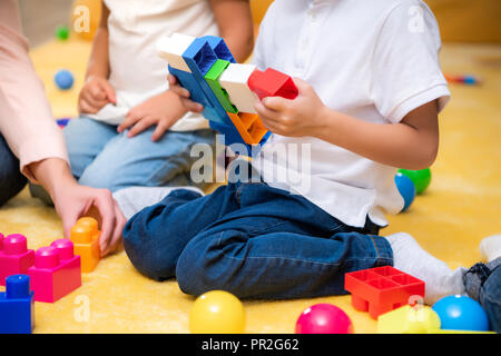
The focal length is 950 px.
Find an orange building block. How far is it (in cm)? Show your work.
Pixel: (87, 243)
Opposite edges: (85, 217), (89, 270)
Size in the image = √((89 - 85)² + (270 - 217)²) = 53 px
True size ≈ 7.1 cm
Distance from the camera = focal length × true size / size in the image = 950 × 7.1 / 53 = 127.3 cm
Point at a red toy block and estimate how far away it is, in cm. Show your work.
Pixel: (381, 289)
Opposite edges: (344, 288), (423, 288)
Size in the image = 423 - 344 = 79 px
True size ≈ 9.6 cm
Distance from the camera = focal length × true size / size in the image = 950 × 9.6 / 79 = 115.4 cm
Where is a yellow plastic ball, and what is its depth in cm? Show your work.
Pixel: (217, 314)
Opposite edges: (189, 315), (244, 313)
Size in the image = √((244 - 189)² + (315 - 313)²) = 55 px
True size ≈ 6.2 cm
Distance from the camera = focal length × true size / size in the image = 950 × 6.2 / 55 = 107.1 cm
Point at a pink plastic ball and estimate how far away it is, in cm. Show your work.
Pixel: (324, 320)
Opposite edges: (297, 319), (351, 320)
Size in the image = √((351 - 297)² + (320 - 319)²) = 54 px
True size ≈ 6.0 cm
Distance from the camera = focal length × true size / size in the image = 950 × 6.0 / 54 = 105.6 cm
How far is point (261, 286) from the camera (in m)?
1.169
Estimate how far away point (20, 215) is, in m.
1.460
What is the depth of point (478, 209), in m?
1.538
